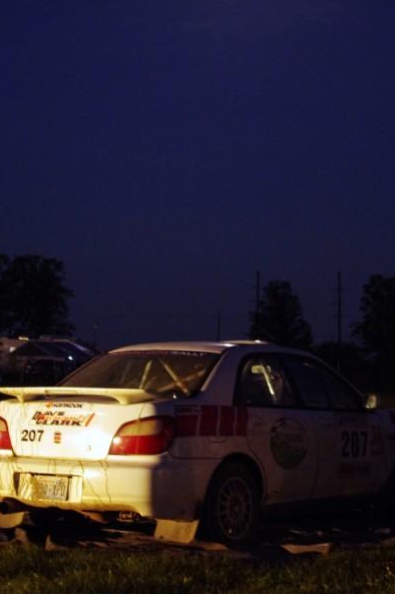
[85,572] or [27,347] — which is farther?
[27,347]

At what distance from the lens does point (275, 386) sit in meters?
9.81

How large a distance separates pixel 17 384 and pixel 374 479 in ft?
113

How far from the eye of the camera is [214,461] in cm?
879

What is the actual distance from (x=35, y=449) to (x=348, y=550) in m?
2.35

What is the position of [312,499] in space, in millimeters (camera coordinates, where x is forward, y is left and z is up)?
(9801, -893, -1574)

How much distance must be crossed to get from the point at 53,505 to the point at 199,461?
1076 mm

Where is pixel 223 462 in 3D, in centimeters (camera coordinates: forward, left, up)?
(890, -18, -117)

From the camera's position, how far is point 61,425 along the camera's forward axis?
8877mm

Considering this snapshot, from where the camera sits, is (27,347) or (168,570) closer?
(168,570)

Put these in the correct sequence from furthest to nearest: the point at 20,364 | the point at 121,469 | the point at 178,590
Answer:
1. the point at 20,364
2. the point at 121,469
3. the point at 178,590

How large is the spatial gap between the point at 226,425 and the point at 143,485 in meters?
0.88

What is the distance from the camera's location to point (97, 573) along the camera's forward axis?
725cm

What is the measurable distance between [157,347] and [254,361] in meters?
0.80

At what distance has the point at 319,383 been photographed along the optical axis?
1029cm

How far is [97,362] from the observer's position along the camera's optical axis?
33.4ft

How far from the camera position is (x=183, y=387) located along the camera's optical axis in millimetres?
9223

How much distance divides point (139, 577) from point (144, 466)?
1.32 meters

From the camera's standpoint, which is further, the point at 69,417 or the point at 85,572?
the point at 69,417

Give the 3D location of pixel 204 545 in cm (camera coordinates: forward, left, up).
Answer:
(838, -4, -165)

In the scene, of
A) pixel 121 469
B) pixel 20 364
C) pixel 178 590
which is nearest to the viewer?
pixel 178 590

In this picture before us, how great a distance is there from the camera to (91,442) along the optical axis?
8.66 m

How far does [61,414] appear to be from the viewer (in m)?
8.94
